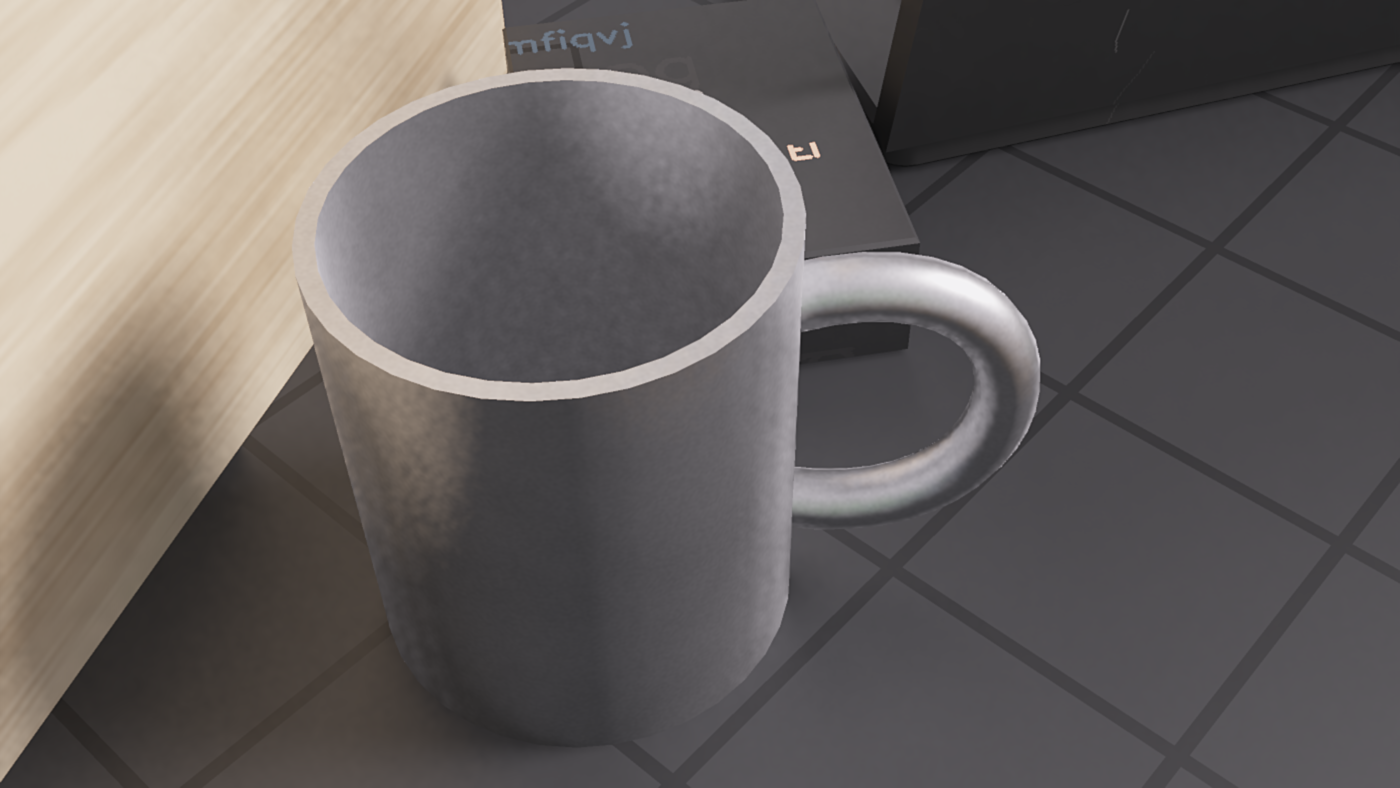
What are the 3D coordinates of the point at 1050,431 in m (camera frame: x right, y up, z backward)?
(0.066, -0.007, -0.293)

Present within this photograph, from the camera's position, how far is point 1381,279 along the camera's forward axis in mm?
320

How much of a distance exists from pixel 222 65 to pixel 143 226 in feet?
0.10

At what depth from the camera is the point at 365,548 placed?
0.904 ft

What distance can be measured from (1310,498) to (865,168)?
0.333ft

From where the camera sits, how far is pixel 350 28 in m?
0.30

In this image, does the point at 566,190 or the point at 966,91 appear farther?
the point at 966,91

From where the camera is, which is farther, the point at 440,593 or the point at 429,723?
the point at 429,723

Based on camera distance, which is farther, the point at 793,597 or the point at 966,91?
the point at 966,91

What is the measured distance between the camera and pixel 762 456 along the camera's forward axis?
22.1 cm

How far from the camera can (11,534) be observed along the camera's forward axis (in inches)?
9.20

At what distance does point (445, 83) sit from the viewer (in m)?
0.34

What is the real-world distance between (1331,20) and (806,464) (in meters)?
0.17

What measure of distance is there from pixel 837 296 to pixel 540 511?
5.1 cm

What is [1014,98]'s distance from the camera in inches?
13.24

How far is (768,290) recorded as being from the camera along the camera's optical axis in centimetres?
20.3

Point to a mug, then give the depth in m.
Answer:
[635, 479], 0.204 m

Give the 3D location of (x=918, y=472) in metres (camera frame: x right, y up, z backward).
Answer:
(0.035, -0.013, -0.250)
